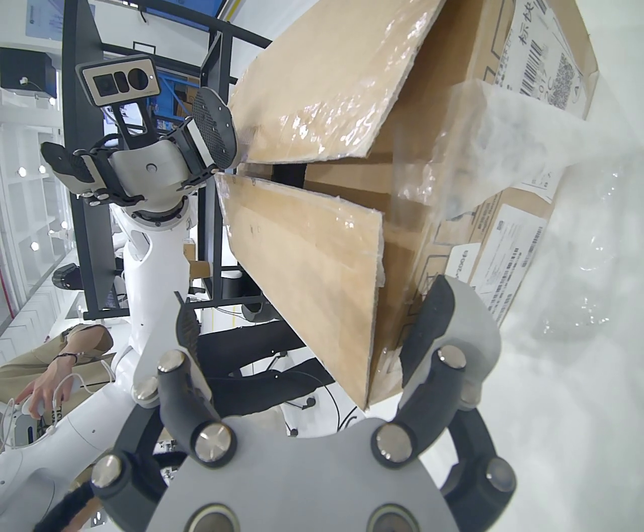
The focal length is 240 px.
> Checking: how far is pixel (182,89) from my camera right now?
About 259.1 cm.
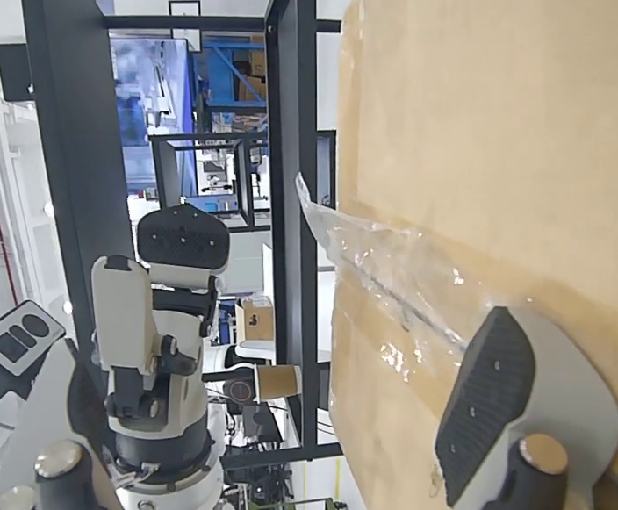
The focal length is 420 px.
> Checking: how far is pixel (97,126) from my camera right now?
About 67.1 cm.
